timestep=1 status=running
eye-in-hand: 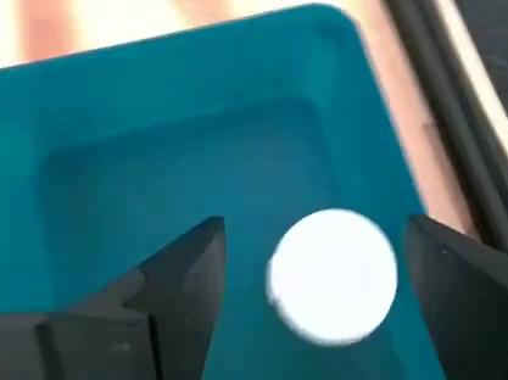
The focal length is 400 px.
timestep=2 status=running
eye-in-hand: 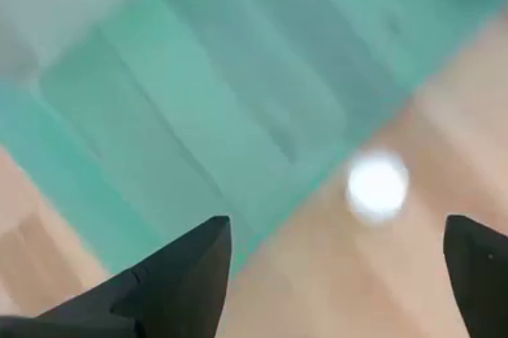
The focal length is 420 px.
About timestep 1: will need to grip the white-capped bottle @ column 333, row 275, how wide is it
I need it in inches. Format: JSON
{"answer_in": 1.8}
